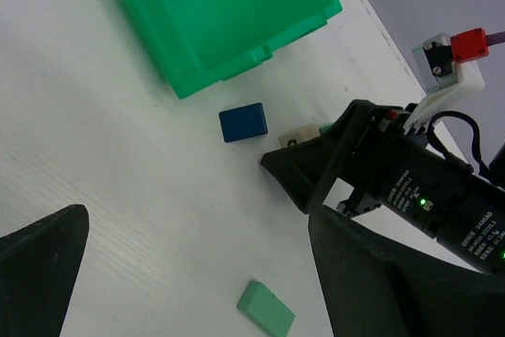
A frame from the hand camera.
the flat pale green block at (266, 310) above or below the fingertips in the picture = Below.
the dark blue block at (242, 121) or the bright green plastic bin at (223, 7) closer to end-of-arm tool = The dark blue block.
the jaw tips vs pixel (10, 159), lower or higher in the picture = Lower.
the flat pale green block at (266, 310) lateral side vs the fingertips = Right.
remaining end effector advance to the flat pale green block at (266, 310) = 4.7 cm.
